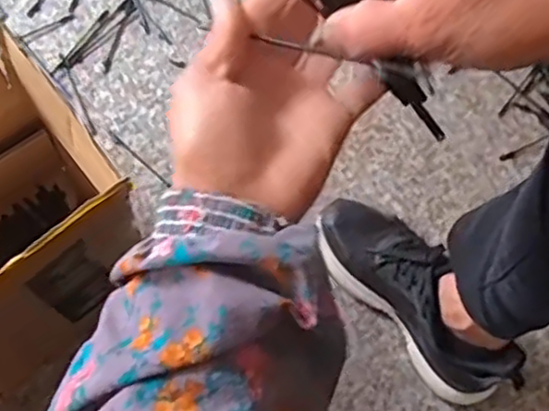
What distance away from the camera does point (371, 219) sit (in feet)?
2.383

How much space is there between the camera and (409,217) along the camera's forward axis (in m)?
0.799

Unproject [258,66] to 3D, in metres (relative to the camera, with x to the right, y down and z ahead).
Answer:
(-0.008, -0.070, 0.343)

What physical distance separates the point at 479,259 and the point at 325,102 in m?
0.295

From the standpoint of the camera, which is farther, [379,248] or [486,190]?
[486,190]

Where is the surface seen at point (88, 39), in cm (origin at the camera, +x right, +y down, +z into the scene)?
(-23.4, -20.9, 83.3)

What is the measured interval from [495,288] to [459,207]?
268 mm

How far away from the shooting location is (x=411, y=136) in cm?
83.4

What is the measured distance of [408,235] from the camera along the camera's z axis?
725 mm

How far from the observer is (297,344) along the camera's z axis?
0.940ft

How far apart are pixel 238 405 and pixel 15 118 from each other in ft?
1.335

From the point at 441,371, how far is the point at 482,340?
0.072 meters

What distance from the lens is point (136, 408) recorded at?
25.3cm

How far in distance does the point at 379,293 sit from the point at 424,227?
0.401 ft

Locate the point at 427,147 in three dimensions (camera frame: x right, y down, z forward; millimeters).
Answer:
(183, -70, 832)

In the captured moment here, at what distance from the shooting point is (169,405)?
0.834ft

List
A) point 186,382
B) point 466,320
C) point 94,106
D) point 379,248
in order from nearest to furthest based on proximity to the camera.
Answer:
point 186,382, point 466,320, point 379,248, point 94,106

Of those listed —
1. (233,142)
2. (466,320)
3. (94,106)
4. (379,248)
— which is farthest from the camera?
(94,106)

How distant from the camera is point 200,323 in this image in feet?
0.861

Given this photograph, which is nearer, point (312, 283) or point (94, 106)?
point (312, 283)

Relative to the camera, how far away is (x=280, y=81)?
343 millimetres

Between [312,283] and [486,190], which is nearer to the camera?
[312,283]

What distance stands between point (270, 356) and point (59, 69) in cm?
64.0
